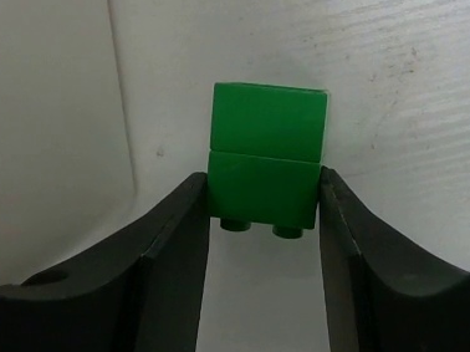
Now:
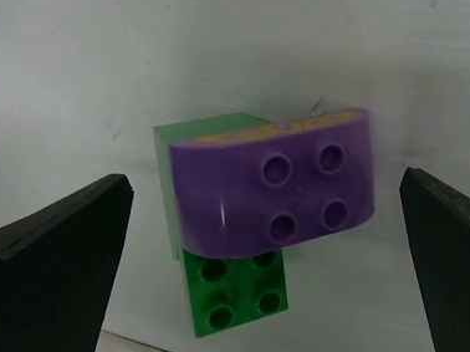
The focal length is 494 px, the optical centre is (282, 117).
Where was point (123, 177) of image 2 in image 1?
on the gripper
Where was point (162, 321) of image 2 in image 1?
out of view
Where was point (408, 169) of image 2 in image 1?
on the gripper
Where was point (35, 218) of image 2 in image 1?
on the gripper
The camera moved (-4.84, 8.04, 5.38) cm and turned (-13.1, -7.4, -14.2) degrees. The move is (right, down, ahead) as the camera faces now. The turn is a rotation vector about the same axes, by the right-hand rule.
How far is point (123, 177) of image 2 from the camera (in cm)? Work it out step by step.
In image 1: it moves with the camera, so can't triangulate
Depth ≈ 14.5 cm
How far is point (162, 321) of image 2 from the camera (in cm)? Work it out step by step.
In image 1: out of view, so can't triangulate
Depth ≈ 20.9 cm
